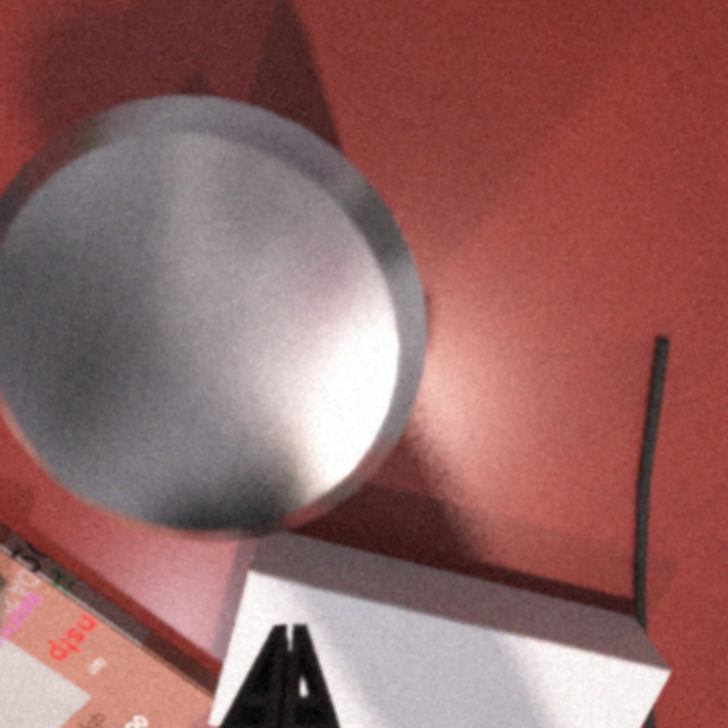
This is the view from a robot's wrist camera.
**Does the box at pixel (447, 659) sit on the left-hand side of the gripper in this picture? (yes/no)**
no

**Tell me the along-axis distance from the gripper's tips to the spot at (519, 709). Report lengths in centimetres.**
Roughly 4.6 centimetres.

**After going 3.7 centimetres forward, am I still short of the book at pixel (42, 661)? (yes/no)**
yes

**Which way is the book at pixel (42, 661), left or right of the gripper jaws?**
left

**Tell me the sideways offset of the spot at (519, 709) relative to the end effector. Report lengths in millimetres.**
78 millimetres right or so.

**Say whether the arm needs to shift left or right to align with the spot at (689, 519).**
Right, no doubt.

